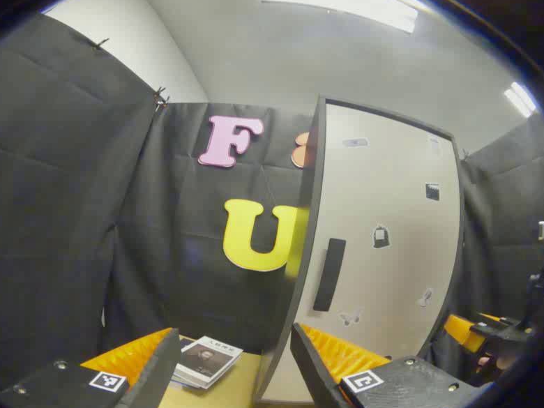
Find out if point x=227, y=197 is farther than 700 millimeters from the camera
yes
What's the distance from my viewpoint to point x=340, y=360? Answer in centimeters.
The depth is 8.2 centimeters.
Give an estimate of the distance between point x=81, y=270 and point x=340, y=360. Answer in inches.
About 44.3 inches apart.
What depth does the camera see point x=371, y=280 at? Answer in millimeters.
The camera is 408 millimeters from point x=371, y=280.
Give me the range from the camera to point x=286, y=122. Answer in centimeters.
Maybe 114.6 centimeters.
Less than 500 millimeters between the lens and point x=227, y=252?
no
